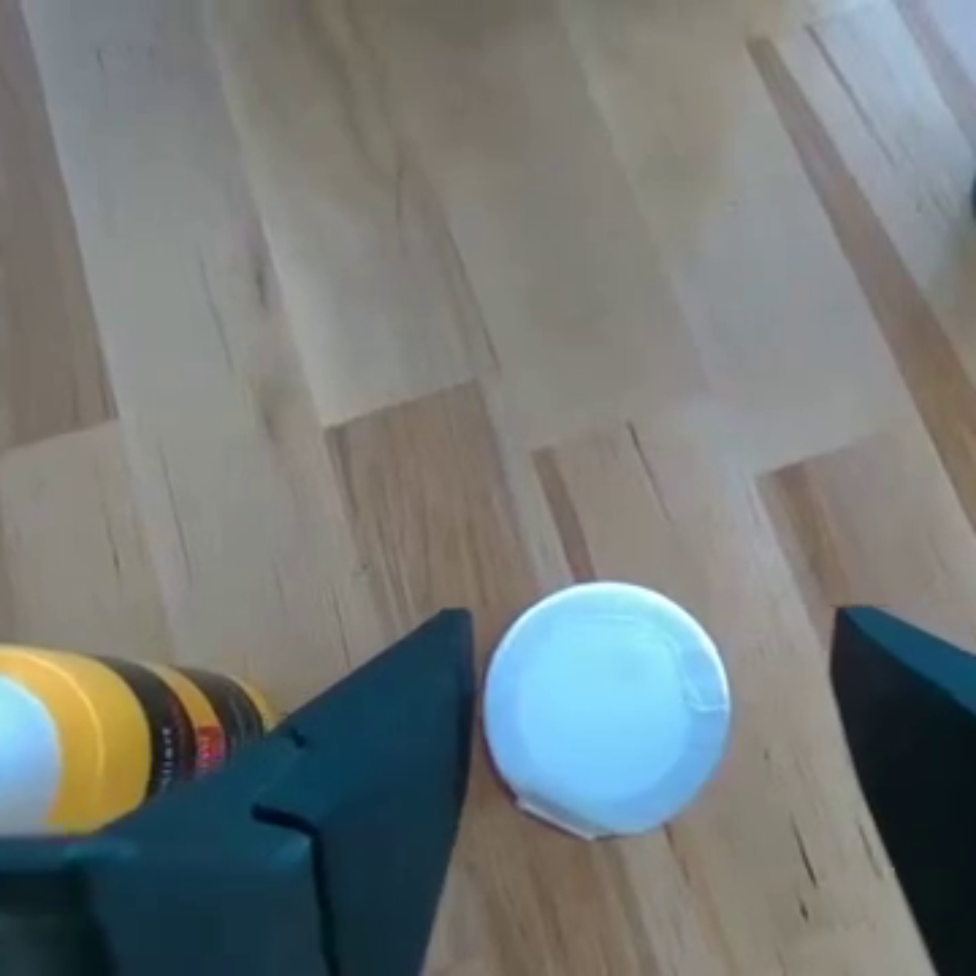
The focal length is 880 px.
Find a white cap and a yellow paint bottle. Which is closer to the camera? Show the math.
White cap: at (608, 703), depth ≈ 9.5 cm
Yellow paint bottle: at (150, 719), depth ≈ 13.1 cm
Comparison: 9.5 < 13.1
Answer: white cap
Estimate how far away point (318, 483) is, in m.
0.200
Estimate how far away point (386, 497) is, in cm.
20.0
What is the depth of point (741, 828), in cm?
18.4
